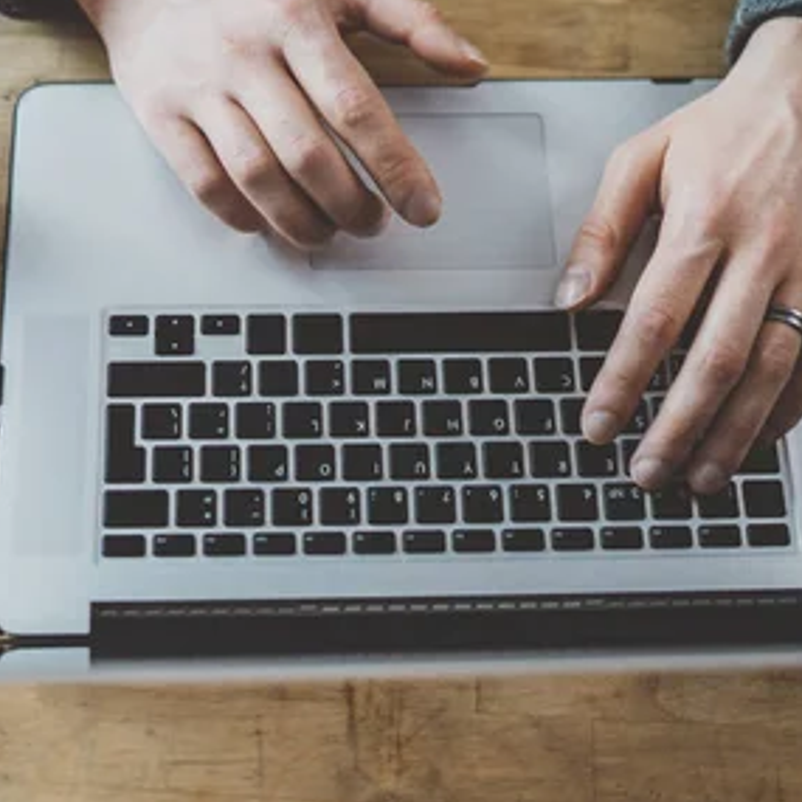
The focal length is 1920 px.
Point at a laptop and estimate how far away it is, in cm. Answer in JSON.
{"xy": [392, 440], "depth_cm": 76.4}
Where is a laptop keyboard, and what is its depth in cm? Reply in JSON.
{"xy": [389, 440], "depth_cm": 76.4}
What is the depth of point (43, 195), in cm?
81.0
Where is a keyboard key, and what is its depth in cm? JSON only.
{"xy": [457, 333], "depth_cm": 78.4}
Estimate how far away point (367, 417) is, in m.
0.77
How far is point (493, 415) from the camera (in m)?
0.77
